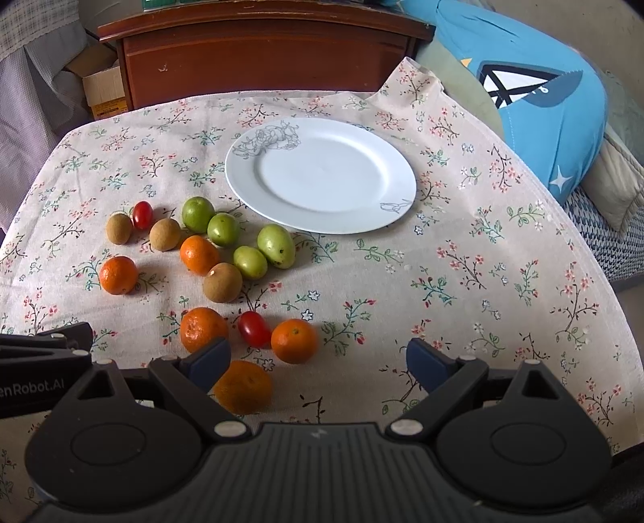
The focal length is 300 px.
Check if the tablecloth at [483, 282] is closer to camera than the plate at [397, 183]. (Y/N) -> Y
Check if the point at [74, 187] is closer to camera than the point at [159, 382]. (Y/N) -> N
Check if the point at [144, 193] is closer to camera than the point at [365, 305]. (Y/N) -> N
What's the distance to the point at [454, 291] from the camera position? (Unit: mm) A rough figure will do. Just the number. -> 248
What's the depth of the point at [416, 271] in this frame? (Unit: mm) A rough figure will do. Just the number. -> 255
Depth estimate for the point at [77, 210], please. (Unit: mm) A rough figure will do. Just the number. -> 249
